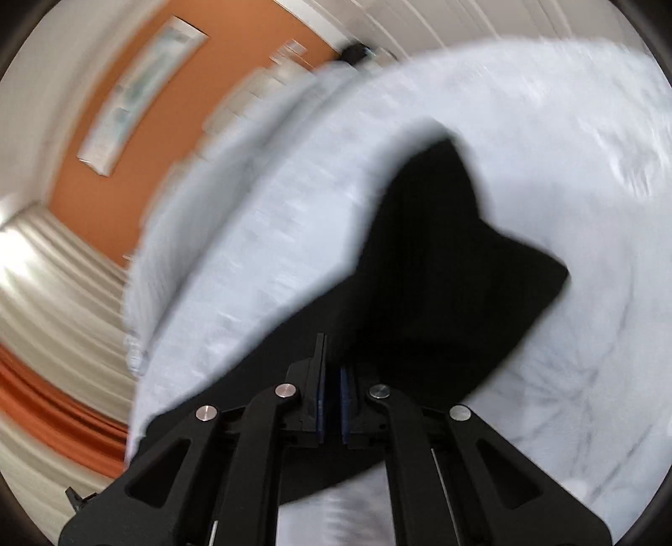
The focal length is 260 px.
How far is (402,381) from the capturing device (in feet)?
0.378

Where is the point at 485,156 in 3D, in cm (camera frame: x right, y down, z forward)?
(11.3, -8.7, 15.6)

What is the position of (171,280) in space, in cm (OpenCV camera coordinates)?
(-64.1, 3.1, 87.2)

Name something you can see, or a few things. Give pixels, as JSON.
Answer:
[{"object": "bedspread", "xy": [546, 126]}, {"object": "pants", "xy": [441, 273]}]

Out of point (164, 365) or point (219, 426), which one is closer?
point (219, 426)

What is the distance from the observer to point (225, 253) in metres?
0.570

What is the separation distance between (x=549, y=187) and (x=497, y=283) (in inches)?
2.79

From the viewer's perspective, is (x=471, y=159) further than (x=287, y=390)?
Yes

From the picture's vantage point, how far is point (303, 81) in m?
0.900

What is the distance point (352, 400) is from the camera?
0.247ft

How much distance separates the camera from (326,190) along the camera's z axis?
0.331 m

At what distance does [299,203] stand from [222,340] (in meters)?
0.229

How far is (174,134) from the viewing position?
1.484 meters

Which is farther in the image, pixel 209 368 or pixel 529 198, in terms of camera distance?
pixel 209 368

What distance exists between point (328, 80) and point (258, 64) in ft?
3.625

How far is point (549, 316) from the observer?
0.087m

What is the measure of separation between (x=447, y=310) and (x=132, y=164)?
7.749 feet

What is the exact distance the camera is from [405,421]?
6.1 centimetres
